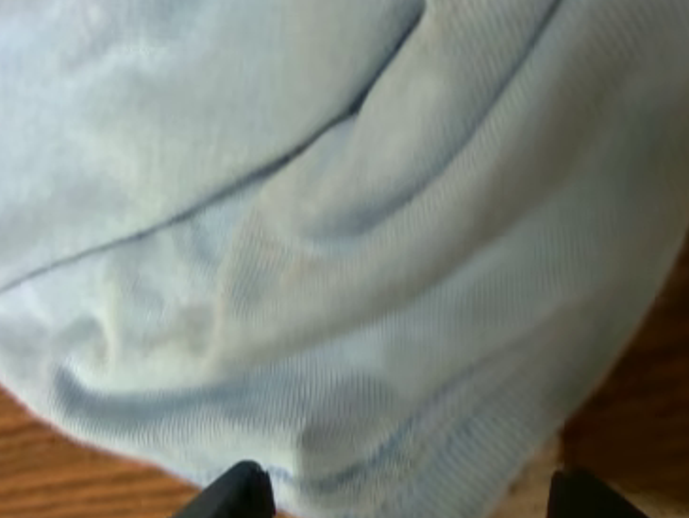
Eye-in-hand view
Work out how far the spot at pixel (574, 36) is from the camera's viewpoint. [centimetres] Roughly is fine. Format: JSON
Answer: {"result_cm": 8}
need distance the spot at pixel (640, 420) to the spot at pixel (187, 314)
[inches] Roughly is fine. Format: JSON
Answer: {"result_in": 3}
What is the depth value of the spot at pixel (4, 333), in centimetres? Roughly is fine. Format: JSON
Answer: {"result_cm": 14}
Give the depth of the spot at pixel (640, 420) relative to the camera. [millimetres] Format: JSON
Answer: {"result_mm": 95}
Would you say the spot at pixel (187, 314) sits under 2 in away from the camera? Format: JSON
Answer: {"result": false}
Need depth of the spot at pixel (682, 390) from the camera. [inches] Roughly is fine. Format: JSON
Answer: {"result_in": 4}
